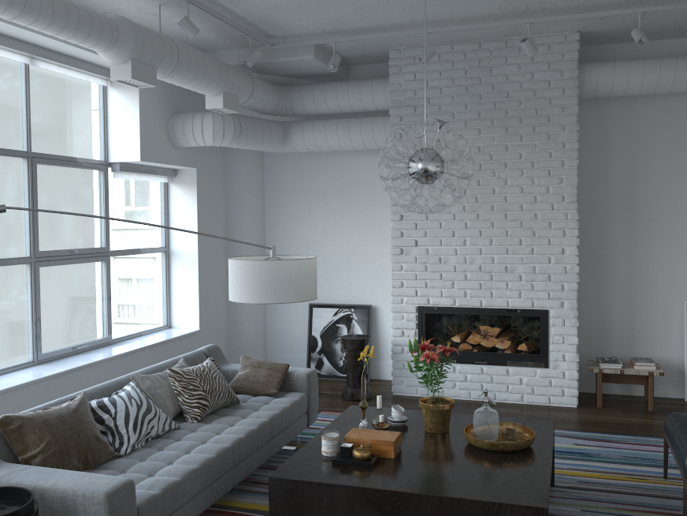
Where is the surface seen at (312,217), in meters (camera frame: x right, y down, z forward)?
(-0.33, -0.43, 7.36)

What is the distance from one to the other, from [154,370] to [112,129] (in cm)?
235

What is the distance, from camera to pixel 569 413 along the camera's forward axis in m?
5.92

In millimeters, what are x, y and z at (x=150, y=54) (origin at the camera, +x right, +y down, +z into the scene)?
(-1312, -1376, 4704)

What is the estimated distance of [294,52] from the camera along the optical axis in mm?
6215

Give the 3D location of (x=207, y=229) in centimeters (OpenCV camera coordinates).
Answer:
(-136, -29, 697)

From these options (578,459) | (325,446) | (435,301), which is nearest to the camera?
(325,446)

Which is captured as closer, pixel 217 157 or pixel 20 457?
pixel 20 457

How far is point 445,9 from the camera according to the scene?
5263 millimetres

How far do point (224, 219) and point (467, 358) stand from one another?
2876 mm

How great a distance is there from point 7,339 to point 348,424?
20.7 m

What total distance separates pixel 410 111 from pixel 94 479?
4382mm

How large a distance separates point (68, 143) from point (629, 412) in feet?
76.6

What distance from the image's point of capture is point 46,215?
2364cm

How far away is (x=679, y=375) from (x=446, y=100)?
325 cm

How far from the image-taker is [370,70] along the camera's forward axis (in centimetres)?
708

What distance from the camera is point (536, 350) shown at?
243 inches

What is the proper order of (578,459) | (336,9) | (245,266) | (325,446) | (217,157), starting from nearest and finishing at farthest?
(245,266) < (325,446) < (578,459) < (336,9) < (217,157)

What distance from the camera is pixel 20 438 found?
3.38 metres

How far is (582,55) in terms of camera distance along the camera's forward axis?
254 inches

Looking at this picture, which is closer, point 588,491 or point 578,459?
point 588,491

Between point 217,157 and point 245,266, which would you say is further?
point 217,157

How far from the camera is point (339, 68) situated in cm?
684
